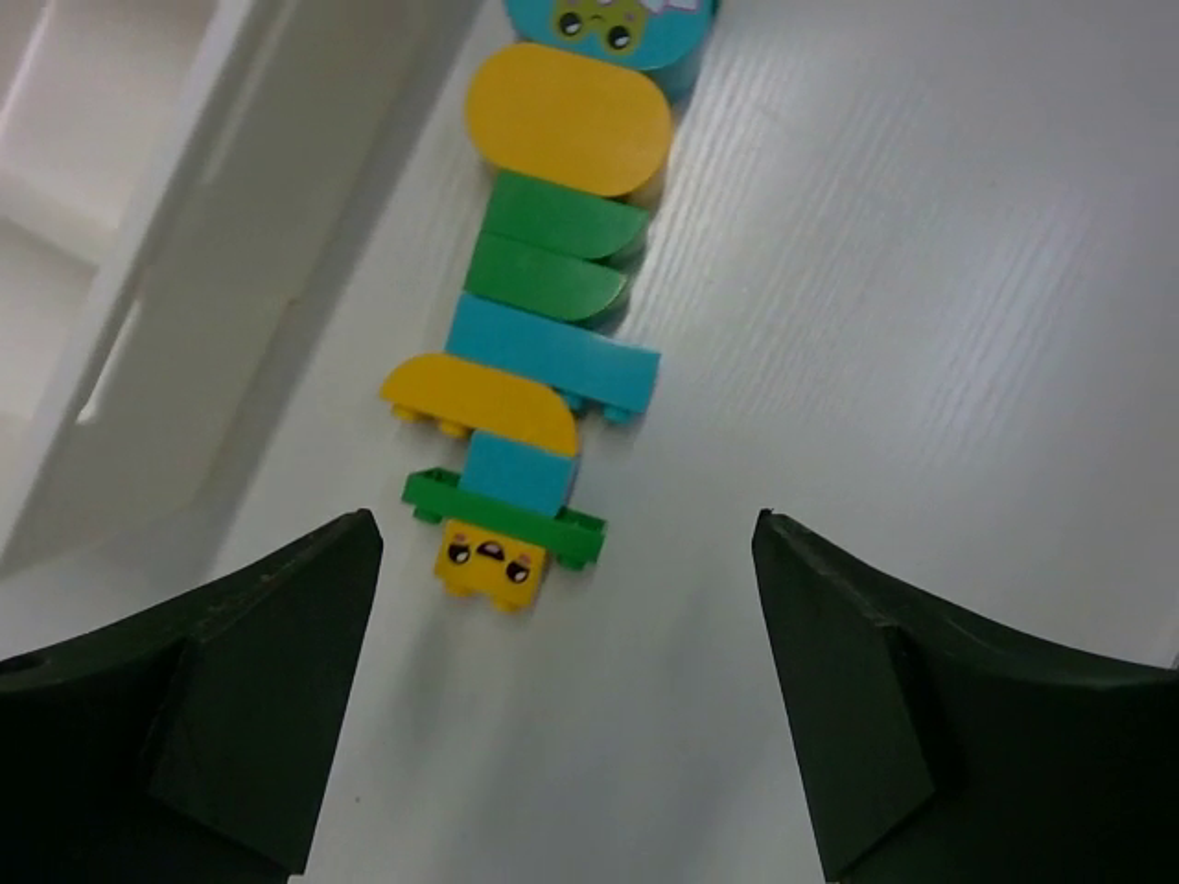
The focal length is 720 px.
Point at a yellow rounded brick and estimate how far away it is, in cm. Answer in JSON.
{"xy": [562, 118], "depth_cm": 21.2}
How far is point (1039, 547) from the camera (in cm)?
23.8
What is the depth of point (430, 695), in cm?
25.5
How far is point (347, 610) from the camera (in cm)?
13.3
